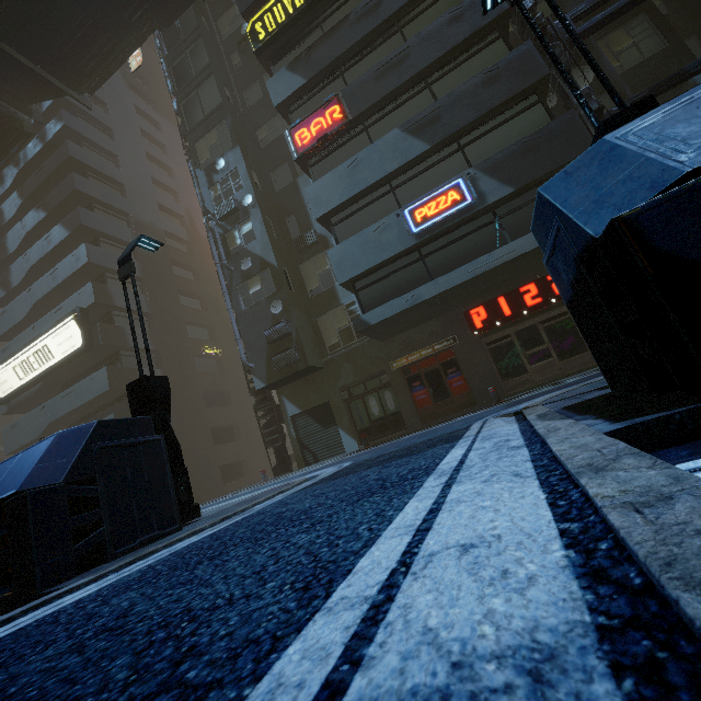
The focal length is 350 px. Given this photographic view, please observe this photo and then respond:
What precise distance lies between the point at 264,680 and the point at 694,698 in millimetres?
782

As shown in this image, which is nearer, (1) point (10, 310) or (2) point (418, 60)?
(2) point (418, 60)

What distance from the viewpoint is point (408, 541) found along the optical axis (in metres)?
1.38

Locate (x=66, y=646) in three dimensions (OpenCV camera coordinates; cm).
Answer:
(-129, 134, 159)

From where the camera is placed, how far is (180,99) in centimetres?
2020

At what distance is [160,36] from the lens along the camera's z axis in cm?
2172

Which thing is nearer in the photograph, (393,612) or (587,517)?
(393,612)

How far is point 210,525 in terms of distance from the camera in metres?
5.01

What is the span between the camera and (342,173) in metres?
13.7

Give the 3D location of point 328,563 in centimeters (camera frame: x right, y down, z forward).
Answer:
(-9, 88, 146)

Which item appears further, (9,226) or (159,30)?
(9,226)

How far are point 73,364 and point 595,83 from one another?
102ft

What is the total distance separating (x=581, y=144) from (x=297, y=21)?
13.3 m

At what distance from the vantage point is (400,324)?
1387cm

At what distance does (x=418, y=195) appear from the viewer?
41.9 ft

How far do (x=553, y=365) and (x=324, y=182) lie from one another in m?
11.4

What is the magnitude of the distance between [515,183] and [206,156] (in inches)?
640

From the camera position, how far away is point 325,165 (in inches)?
571

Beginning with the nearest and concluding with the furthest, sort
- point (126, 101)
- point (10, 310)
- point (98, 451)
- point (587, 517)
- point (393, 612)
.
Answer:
point (393, 612) → point (587, 517) → point (98, 451) → point (10, 310) → point (126, 101)

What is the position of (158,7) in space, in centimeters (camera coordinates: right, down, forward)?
(-1071, -1913, 1953)

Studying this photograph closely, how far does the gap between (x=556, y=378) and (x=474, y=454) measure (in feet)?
38.5

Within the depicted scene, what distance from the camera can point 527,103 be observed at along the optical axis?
1158cm

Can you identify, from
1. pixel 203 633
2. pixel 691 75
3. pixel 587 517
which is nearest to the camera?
pixel 587 517
